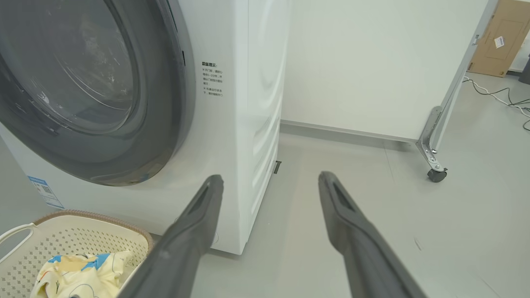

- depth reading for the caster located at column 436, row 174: 0.85 m
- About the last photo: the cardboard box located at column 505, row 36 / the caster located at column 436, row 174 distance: 2.37 m
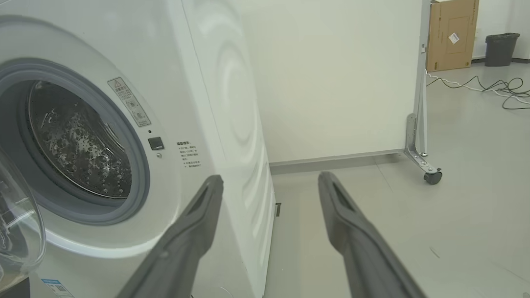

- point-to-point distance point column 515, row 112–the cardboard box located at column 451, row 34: 1.47 m
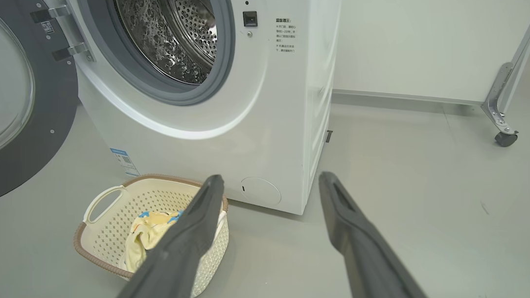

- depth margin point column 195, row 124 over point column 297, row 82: 0.17 m
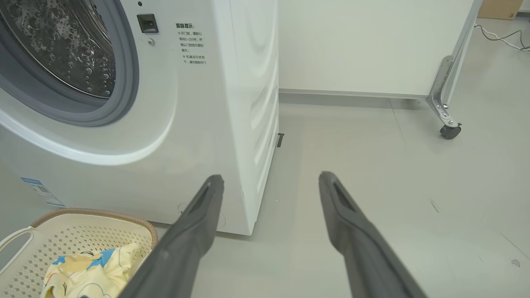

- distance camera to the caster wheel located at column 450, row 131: 0.79 m
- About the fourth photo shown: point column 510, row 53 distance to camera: 1.42 m
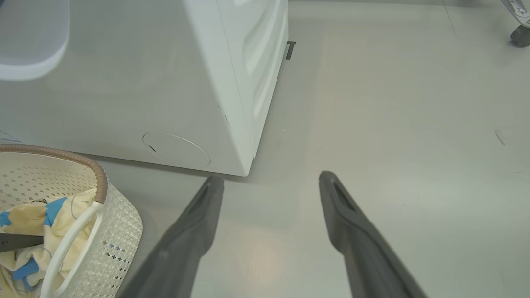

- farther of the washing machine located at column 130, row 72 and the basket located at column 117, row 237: the basket
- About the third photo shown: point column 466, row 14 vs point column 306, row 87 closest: point column 306, row 87
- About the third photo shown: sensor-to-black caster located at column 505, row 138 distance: 0.76 m
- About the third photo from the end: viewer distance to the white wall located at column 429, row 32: 0.79 m
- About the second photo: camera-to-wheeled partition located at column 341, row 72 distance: 0.90 m
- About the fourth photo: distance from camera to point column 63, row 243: 0.51 m
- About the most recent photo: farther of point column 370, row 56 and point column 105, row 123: point column 370, row 56
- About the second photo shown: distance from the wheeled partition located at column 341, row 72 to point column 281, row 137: 0.34 m
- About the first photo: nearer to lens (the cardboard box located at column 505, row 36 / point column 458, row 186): point column 458, row 186
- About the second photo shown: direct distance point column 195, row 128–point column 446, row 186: 0.92 m
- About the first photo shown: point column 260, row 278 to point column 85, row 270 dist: 0.34 m
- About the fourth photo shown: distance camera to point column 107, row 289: 0.41 m
